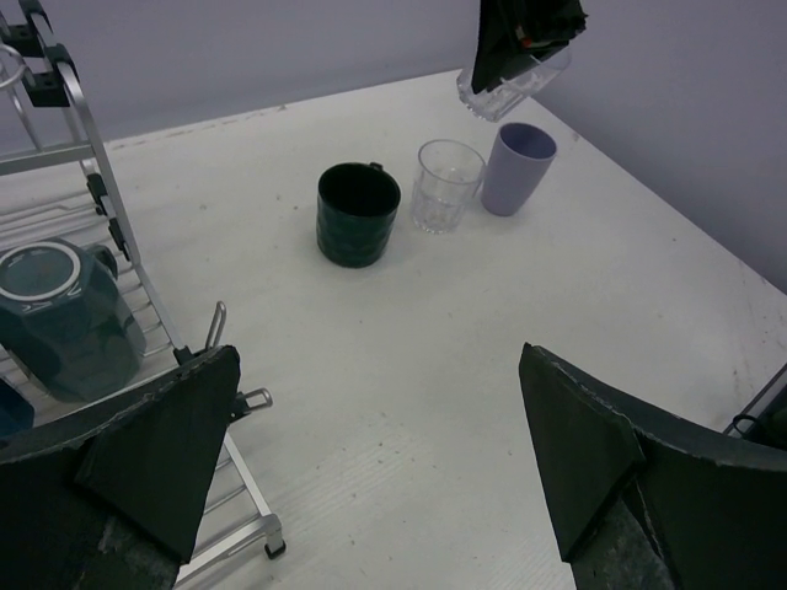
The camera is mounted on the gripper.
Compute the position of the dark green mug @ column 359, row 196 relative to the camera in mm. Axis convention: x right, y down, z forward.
(-48, -120, 559)
